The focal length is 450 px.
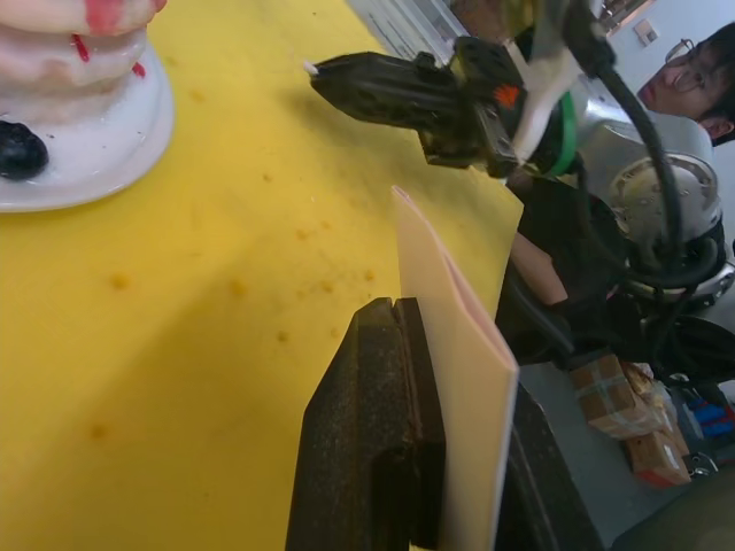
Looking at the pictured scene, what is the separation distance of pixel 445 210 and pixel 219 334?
164mm

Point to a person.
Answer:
[689, 69]

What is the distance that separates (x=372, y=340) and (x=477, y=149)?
7.12 inches

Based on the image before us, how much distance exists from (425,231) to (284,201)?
107 mm

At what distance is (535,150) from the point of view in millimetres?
245

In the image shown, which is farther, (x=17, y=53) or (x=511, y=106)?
(x=511, y=106)

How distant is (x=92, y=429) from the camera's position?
0.301 ft

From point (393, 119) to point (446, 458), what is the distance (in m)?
0.195

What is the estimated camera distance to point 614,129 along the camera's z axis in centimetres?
25.6

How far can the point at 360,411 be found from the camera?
0.198 ft

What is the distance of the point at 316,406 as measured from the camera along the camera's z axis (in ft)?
0.212

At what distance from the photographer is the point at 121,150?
12.2cm

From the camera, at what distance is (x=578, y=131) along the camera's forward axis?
247 millimetres

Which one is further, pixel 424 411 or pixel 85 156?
pixel 85 156

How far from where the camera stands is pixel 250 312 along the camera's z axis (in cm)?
13.5

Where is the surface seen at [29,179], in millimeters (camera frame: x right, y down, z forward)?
(-76, -20, 100)

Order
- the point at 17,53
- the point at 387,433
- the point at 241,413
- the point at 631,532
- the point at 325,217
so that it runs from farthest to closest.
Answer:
1. the point at 631,532
2. the point at 325,217
3. the point at 241,413
4. the point at 17,53
5. the point at 387,433

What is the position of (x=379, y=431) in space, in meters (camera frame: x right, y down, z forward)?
(0.001, 0.021, 0.058)
